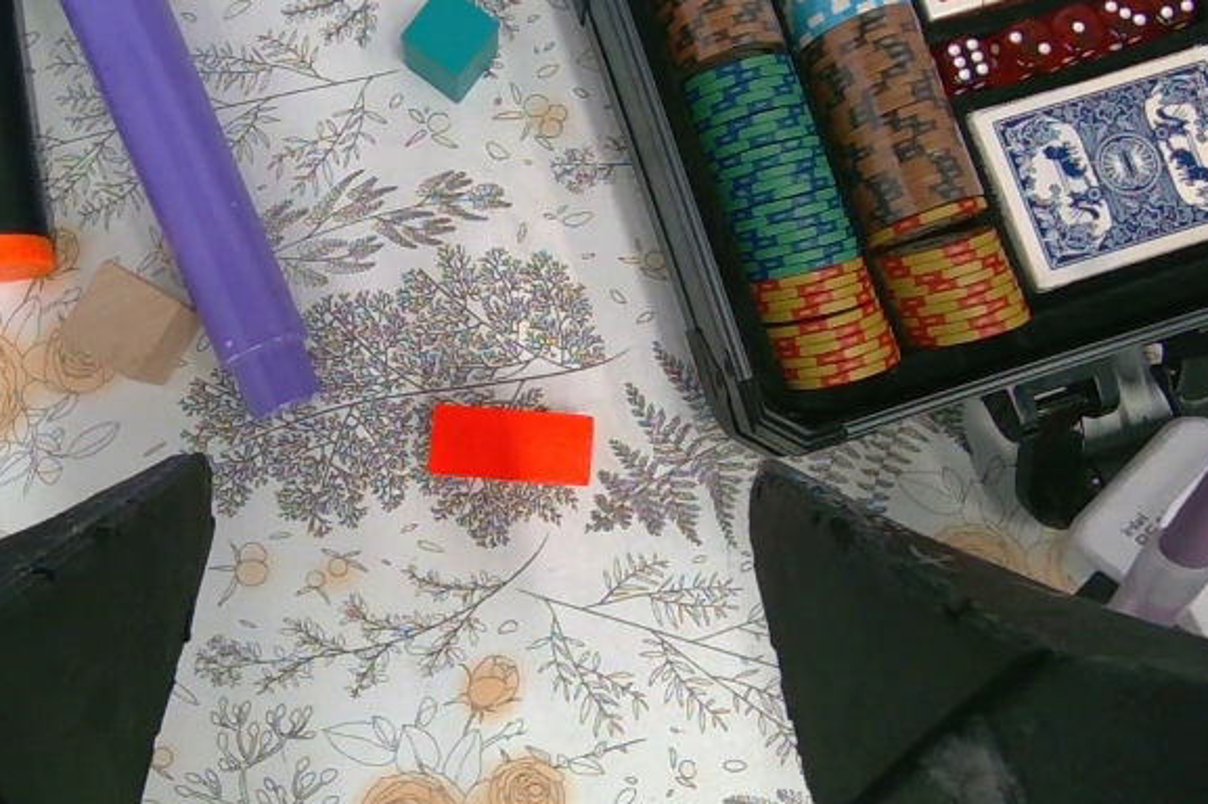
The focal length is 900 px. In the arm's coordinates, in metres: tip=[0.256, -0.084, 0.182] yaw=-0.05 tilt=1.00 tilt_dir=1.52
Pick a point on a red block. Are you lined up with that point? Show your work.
Red block: at (497, 444)
Going straight down, the gripper lands at: (471, 477)
Offset right in the image ≈ 0.008 m
Offset up in the image ≈ 0.011 m
Image right, in the arm's axes = (cos(yaw), sin(yaw)) = (cos(-0.05), sin(-0.05)) = (0.999, -0.050)
Image up, in the arm's axes = (-sin(yaw), cos(yaw)) = (0.050, 0.999)
Move = offset right × image right + offset up × image up = 0.008 × (0.999, -0.050) + 0.011 × (0.050, 0.999) = (0.009, 0.011) m
New position = tip + move = (0.256, -0.084) + (0.009, 0.011) = (0.265, -0.073) m
Distance to move = √(0.009² + 0.011²) = 0.014 m
Lined up (within 0.02 m)? 0.014 < 0.02, so yes
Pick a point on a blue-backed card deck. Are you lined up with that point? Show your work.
Blue-backed card deck: at (1119, 158)
Going straight down, the gripper lands at: (471, 477)
Offset right in the image ≈ 0.223 m
Offset up in the image ≈ 0.111 m
Image right, in the arm's axes = (cos(yaw), sin(yaw)) = (cos(-0.05), sin(-0.05)) = (0.999, -0.050)
Image up, in the arm's axes = (-sin(yaw), cos(yaw)) = (0.050, 0.999)
Move = offset right × image right + offset up × image up = 0.223 × (0.999, -0.050) + 0.111 × (0.050, 0.999) = (0.228, 0.100) m
New position = tip + move = (0.256, -0.084) + (0.228, 0.100) = (0.484, 0.016) m
Distance to move = √(0.228² + 0.100²) = 0.249 m
Lined up (within 0.02 m)? 0.249 ≥ 0.02, so no
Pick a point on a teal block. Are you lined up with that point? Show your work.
Teal block: at (453, 32)
Going straight down, the gripper lands at: (471, 477)
Offset right in the image ≈ -0.008 m
Offset up in the image ≈ 0.153 m
Image right, in the arm's axes = (cos(yaw), sin(yaw)) = (cos(-0.05), sin(-0.05)) = (0.999, -0.050)
Image up, in the arm's axes = (-sin(yaw), cos(yaw)) = (0.050, 0.999)
Move = offset right × image right + offset up × image up = -0.008 × (0.999, -0.050) + 0.153 × (0.050, 0.999) = (0.000, 0.153) m
New position = tip + move = (0.256, -0.084) + (0.000, 0.153) = (0.256, 0.069) m
Distance to move = √(0.000² + 0.153²) = 0.153 m
Lined up (within 0.02 m)? 0.153 ≥ 0.02, so no
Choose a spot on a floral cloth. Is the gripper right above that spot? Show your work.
Floral cloth: at (478, 666)
Going straight down, the gripper lands at: (471, 477)
Offset right in the image ≈ 0.003 m
Offset up in the image ≈ -0.065 m
Image right, in the arm's axes = (cos(yaw), sin(yaw)) = (cos(-0.05), sin(-0.05)) = (0.999, -0.050)
Image up, in the arm's axes = (-sin(yaw), cos(yaw)) = (0.050, 0.999)
Move = offset right × image right + offset up × image up = 0.003 × (0.999, -0.050) + (-0.065) × (0.050, 0.999) = (0.000, -0.065) m
New position = tip + move = (0.256, -0.084) + (0.000, -0.065) = (0.256, -0.149) m
Distance to move = √(0.000² + (-0.065)²) = 0.065 m
Lined up (within 0.02 m)? 0.065 ≥ 0.02, so no
